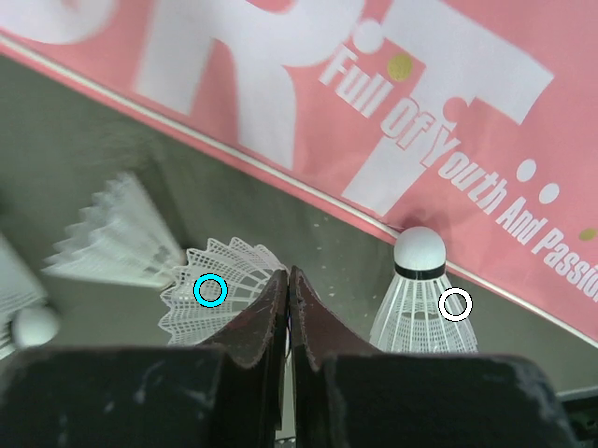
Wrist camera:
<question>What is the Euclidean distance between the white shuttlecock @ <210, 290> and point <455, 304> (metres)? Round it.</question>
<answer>I get 0.13m.</answer>
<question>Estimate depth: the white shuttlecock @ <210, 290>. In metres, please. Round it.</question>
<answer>Estimated at 0.18m.</answer>
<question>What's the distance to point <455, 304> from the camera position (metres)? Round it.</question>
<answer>I'd estimate 0.20m.</answer>
